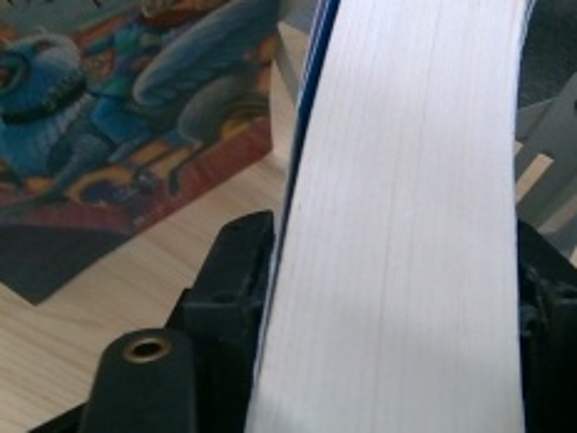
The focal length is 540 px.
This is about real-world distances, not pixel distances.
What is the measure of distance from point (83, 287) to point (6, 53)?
16.6 cm

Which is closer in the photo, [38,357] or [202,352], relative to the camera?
[202,352]

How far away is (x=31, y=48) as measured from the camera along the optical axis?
18.4 cm

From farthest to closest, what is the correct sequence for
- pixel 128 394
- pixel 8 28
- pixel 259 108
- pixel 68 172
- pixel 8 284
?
pixel 259 108 > pixel 8 284 > pixel 68 172 > pixel 8 28 > pixel 128 394

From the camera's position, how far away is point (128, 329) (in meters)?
0.305

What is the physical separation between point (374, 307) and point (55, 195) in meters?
0.215

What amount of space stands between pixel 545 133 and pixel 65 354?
0.858 ft

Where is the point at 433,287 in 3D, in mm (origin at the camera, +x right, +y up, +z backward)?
(19, -9, -71)

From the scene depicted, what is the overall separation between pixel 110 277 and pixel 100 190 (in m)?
0.068

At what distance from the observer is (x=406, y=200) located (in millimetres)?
74

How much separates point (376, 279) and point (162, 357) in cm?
2.9

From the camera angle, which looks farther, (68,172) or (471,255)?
(68,172)

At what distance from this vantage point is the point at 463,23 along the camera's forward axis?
0.262 feet

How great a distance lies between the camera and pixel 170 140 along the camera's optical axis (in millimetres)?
279

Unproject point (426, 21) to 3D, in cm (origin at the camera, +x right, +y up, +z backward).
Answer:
(2.1, 3.0, -8.0)

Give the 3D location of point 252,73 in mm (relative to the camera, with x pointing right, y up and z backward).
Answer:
(-18, 73, -278)

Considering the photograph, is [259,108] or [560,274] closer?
[560,274]

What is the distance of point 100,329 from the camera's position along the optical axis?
0.305m

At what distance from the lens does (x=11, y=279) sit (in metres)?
0.277

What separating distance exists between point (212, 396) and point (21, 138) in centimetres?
17.1

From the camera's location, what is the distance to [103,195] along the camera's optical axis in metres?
0.275

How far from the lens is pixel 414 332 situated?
6.9 cm

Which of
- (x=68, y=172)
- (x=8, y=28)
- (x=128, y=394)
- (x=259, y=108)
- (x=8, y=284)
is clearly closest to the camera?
(x=128, y=394)
